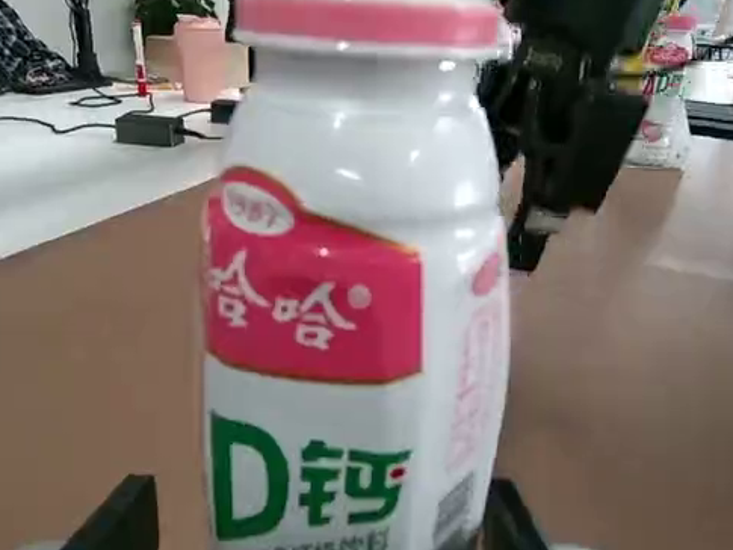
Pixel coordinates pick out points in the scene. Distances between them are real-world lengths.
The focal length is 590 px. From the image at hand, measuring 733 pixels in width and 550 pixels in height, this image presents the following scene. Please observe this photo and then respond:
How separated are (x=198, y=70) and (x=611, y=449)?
106.8 centimetres

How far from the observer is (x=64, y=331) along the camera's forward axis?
13.58 inches

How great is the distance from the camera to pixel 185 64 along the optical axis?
112.8 cm

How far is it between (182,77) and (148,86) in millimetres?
151

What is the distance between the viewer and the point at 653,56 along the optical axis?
824 millimetres

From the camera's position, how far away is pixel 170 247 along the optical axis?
0.472 metres

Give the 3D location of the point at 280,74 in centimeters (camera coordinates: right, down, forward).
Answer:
(-1.2, -2.7, 7.9)

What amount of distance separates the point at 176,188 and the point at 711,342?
1.681 feet

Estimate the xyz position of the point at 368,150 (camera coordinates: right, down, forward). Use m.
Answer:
(0.000, -0.016, 0.077)

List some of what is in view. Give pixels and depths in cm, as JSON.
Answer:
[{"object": "drink bottle", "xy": [352, 304], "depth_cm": 8.2}]

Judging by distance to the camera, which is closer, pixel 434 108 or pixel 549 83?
pixel 434 108

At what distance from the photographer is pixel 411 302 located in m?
0.083

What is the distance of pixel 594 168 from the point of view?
25.1 cm

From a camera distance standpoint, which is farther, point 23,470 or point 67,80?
point 67,80

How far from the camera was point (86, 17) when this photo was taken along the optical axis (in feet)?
3.971

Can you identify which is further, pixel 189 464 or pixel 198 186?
pixel 198 186

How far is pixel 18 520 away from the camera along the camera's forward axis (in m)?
0.218

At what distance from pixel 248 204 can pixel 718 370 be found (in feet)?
1.191
